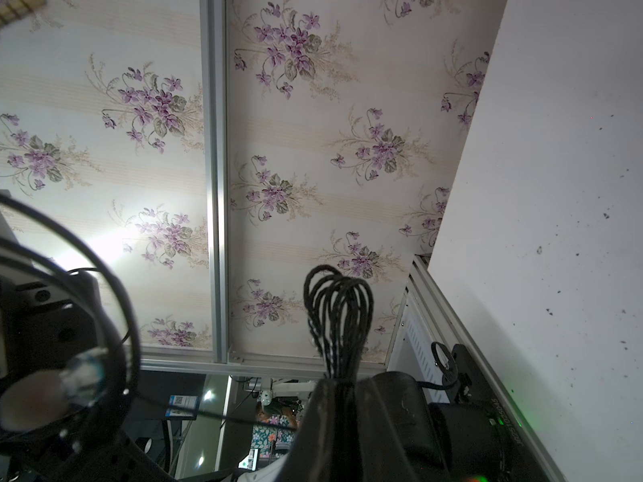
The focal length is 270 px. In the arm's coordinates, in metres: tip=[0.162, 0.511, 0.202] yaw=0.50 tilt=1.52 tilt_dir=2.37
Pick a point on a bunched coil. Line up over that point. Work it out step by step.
Bunched coil: at (337, 309)
Spot straight below the gripper: right of the image
Offset right in the image ≈ 0.016 m (as if seen from straight overhead; perspective puts the point's pixel left of the landing spot)
Offset up in the image ≈ 0.022 m
Image right, in the arm's axes = (cos(yaw), sin(yaw)) = (cos(0.50), sin(0.50)) = (0.878, 0.479)
Image up, in the arm's axes = (-sin(yaw), cos(yaw)) = (-0.479, 0.878)
Move = offset right × image right + offset up × image up = 0.016 × (0.878, 0.479) + 0.022 × (-0.479, 0.878) = (0.004, 0.027) m
Goal = tip + move = (0.162, 0.511) + (0.004, 0.027) = (0.166, 0.538) m
Distance to move = √(0.004² + 0.027²) = 0.027 m
Lined up already (within 0.02 m)? 0.027 ≥ 0.02, so no
